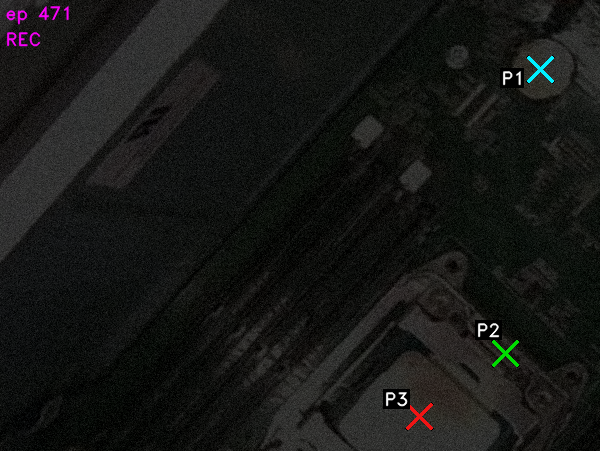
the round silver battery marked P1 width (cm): 2.0
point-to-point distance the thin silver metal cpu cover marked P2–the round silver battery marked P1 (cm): 9.3
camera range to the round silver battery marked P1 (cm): 22.7
